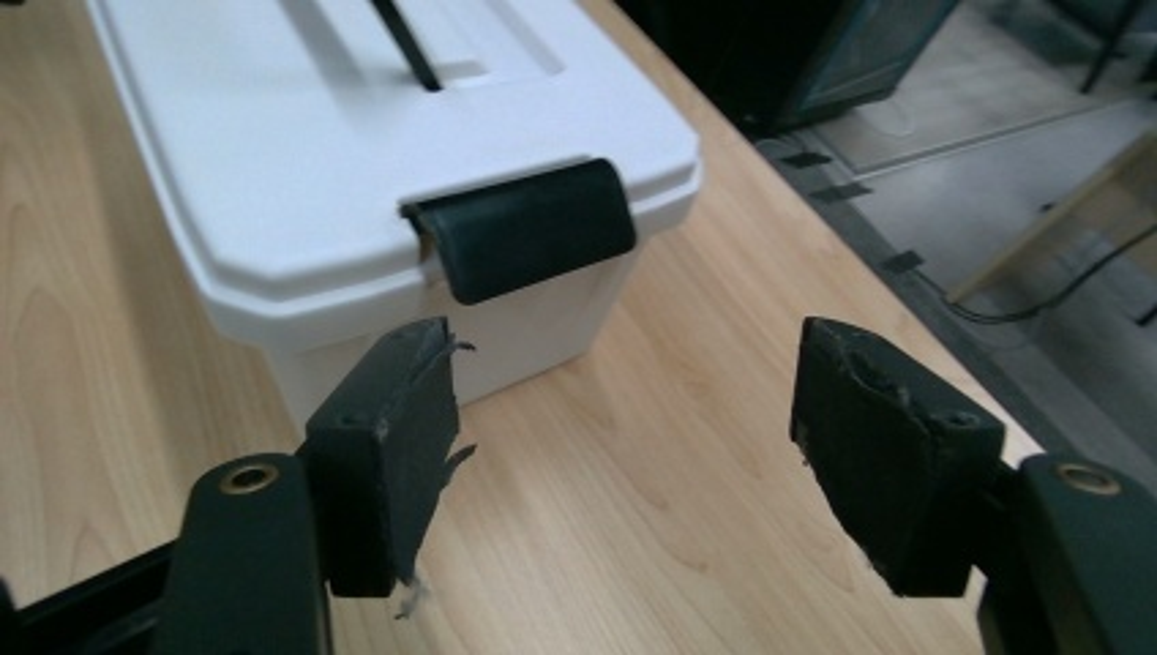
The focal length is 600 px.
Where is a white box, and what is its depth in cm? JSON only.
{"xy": [298, 137], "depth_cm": 17.6}
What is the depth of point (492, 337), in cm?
24.1
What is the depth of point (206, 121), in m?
0.172
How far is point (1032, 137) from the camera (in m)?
2.040
